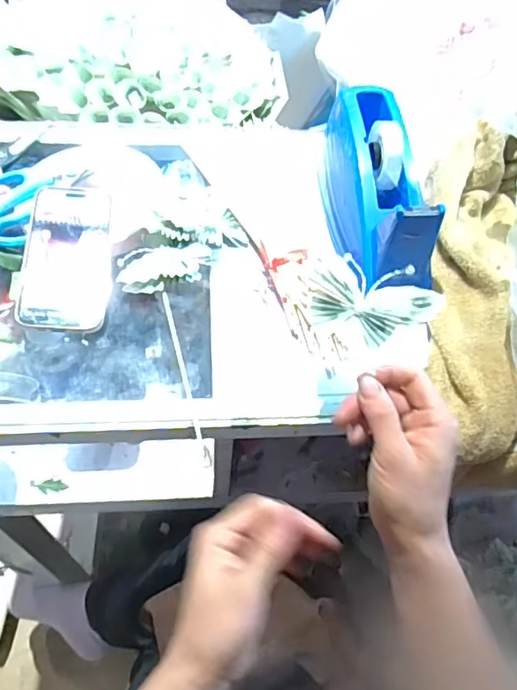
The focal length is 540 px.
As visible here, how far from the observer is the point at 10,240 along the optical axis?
20.05 inches

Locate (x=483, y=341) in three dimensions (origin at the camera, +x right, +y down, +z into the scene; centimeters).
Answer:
(19.1, -0.3, 45.9)

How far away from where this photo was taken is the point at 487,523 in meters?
1.131

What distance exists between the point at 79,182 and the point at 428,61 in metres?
0.642

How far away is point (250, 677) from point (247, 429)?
23.3 cm

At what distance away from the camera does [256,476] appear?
1.916 ft

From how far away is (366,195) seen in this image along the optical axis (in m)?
0.503

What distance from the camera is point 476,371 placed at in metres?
0.451

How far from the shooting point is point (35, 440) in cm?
43.2

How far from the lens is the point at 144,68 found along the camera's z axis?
82.1cm

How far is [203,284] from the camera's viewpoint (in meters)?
0.517

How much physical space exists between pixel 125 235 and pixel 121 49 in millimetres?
479

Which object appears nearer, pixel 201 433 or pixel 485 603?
pixel 201 433

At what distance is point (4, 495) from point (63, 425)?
0.186m

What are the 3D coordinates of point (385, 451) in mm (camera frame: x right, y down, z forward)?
(82, 68, 349)

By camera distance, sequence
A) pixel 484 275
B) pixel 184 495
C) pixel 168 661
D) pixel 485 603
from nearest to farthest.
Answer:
pixel 168 661 < pixel 484 275 < pixel 184 495 < pixel 485 603

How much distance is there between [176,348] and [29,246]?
0.163 metres

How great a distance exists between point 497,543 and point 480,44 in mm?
759

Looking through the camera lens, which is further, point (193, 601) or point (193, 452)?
point (193, 452)

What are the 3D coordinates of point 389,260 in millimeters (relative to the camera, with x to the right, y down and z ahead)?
(114, -74, 474)

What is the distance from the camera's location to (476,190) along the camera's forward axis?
0.546m

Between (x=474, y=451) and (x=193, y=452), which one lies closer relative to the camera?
(x=474, y=451)

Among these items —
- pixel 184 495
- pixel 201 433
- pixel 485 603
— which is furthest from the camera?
pixel 485 603
